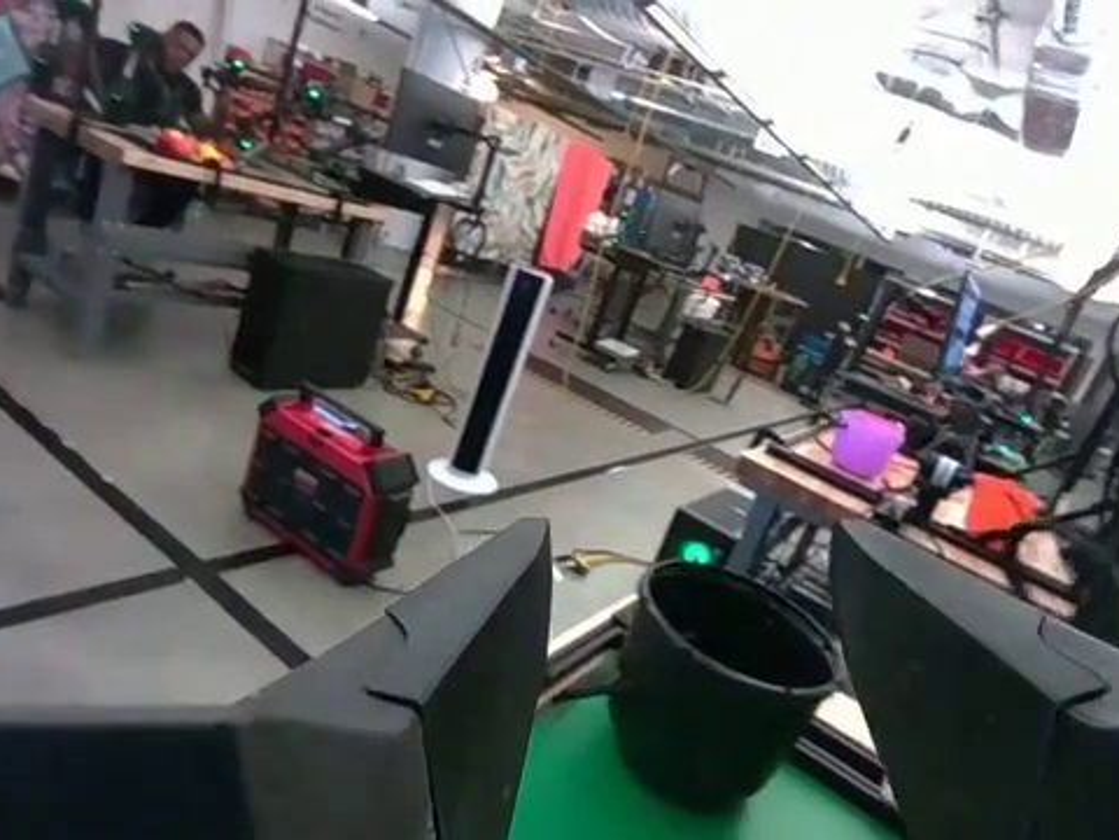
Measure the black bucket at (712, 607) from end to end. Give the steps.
Real span ≈ 20.1 cm
Opposite edges: (639, 775), (769, 590)
Span in the image = sqrt((769 - 639)^2 + (775 - 590)^2) = 226 px
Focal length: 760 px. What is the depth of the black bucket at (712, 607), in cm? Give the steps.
Distance = focal length * real span / span in the image = 760 * 20.1 / 226 = 67.6 cm
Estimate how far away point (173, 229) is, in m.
3.262
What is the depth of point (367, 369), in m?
3.682
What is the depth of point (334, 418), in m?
2.213
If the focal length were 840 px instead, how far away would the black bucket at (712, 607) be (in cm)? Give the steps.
Distance = focal length * real span / span in the image = 840 * 20.1 / 226 = 74.7 cm
